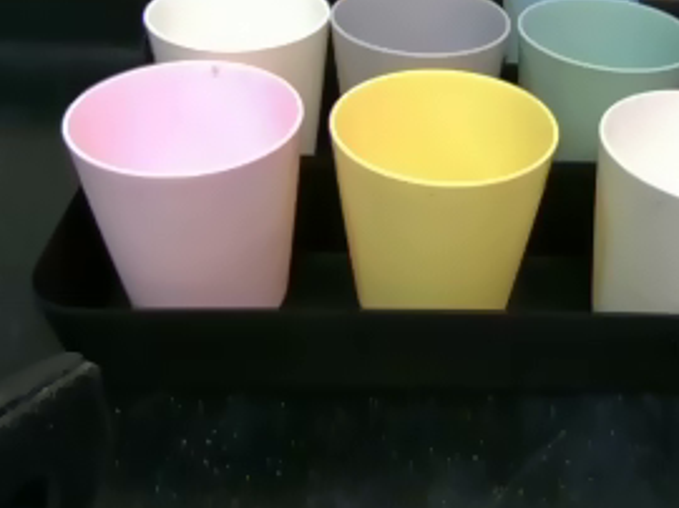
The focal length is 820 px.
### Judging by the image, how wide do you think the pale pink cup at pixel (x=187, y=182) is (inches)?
2.6 inches

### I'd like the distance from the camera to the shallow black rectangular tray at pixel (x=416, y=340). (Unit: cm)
26.9 centimeters

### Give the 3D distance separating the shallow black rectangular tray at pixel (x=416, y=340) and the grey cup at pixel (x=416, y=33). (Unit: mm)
154 millimeters

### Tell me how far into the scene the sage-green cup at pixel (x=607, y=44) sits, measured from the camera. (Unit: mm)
365 millimeters

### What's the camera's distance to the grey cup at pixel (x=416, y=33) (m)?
0.369 meters

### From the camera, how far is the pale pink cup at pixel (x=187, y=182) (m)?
0.236 meters

